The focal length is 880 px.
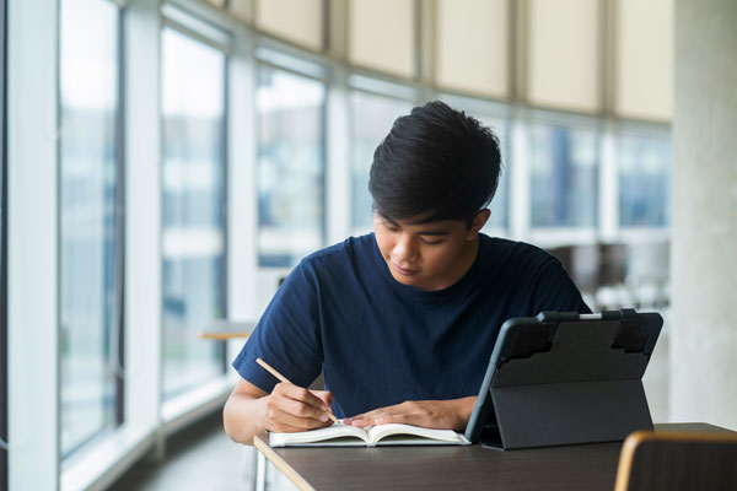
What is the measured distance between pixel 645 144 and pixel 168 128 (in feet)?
23.3

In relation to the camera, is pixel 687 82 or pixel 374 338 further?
pixel 687 82

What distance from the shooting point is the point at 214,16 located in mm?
4672

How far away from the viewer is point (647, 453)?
882 millimetres

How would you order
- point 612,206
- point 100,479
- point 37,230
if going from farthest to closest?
point 612,206
point 100,479
point 37,230

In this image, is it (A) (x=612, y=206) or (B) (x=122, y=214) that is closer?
(B) (x=122, y=214)

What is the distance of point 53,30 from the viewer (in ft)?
9.20

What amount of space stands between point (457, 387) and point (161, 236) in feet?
8.99

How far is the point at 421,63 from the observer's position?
7371 millimetres

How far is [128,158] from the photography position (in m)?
4.04

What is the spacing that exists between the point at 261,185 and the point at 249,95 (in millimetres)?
664

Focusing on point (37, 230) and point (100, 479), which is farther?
point (100, 479)

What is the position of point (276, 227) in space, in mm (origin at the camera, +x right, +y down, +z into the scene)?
(-604, -117, 5836)

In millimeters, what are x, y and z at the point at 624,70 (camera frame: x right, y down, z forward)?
(2840, -1941, 9812)

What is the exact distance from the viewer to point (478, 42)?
8.25m

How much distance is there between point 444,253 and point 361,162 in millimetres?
5393

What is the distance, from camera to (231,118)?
533 cm

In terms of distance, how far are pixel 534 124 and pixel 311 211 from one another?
147 inches

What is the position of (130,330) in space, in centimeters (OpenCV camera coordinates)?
(-110, 39, 409)

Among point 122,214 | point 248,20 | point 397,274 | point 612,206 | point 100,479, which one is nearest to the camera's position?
point 397,274

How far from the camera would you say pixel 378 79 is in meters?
6.72

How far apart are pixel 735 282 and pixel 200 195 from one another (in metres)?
2.88

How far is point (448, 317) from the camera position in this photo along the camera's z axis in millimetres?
1635
